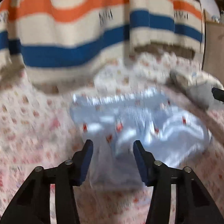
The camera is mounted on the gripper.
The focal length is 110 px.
range offset the point at (x=69, y=112) behind the point at (x=167, y=154)	122 millimeters
the point at (x=95, y=133) observed depth	211 millimeters
the point at (x=168, y=51) observed depth	421 millimeters
the patterned sheet at pixel (x=26, y=129) distance from viewpoint	245 millimeters
